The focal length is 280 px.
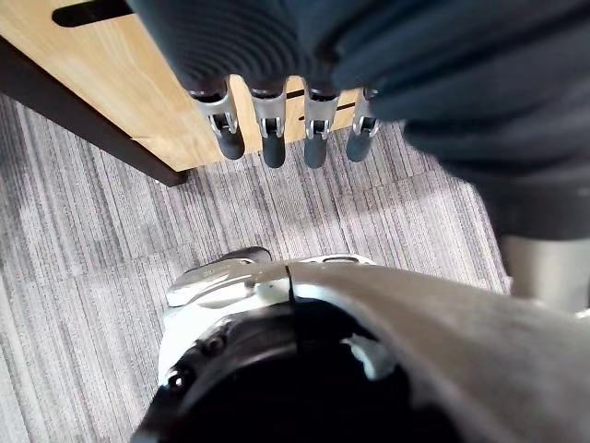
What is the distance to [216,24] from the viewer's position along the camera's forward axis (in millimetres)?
61

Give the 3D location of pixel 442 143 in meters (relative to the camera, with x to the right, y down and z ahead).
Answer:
(0.030, -0.019, 0.061)

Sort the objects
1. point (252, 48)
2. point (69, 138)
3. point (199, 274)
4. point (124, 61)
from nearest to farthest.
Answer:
point (252, 48)
point (199, 274)
point (124, 61)
point (69, 138)

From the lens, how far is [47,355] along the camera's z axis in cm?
59.6

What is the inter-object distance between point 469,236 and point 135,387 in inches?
32.11

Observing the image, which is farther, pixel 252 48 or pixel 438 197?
pixel 438 197

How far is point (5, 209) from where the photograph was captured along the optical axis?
1.942 feet

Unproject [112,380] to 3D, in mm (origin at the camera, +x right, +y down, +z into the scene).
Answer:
(-413, 325, 604)

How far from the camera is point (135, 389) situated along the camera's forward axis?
1.994ft

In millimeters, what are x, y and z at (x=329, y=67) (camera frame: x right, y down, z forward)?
(6, -39, 67)

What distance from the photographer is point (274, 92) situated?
0.366ft

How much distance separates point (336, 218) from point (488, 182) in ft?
1.823

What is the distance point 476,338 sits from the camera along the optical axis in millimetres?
65

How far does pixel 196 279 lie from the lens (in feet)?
0.529

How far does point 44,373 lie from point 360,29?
857 mm

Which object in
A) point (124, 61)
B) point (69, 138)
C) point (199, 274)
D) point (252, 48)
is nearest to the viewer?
point (252, 48)

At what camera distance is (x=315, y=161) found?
190mm

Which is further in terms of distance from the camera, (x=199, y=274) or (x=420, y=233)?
(x=420, y=233)

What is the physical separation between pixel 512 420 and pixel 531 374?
12mm

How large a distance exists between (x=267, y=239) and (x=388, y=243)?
270mm

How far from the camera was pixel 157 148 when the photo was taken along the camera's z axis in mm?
451

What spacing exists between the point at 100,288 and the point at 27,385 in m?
0.263

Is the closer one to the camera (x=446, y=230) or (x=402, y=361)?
(x=402, y=361)
